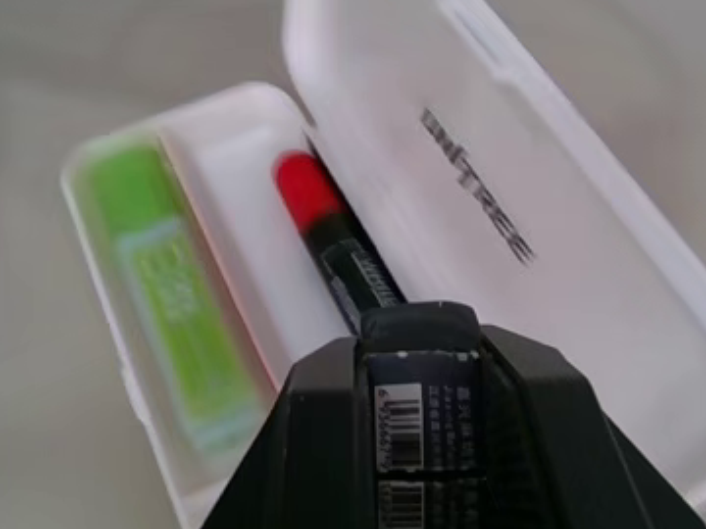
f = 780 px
[request] Is point (332, 467) further back in the scene than point (106, 308)?
[reply] no
[request] In this picture, how far from the camera is point (177, 316) (centimeters)?
[reply] 23.0 centimetres
[request] Which object has the greater depth, point (524, 502) or point (63, 261)?
[reply] point (63, 261)
[request] What is the depth value of point (459, 449) (centimeters)?
[reply] 8.2 centimetres
[request] What's the length of the vector from point (459, 449) to point (524, 502) (centimeters)?
[reply] 1.6 centimetres
[request] How far back from the lens is point (393, 475) (centimeters)?
[reply] 8.2 centimetres
[request] Any idea how far point (332, 467) is from point (177, 316) (centimeters)?
[reply] 17.3 centimetres
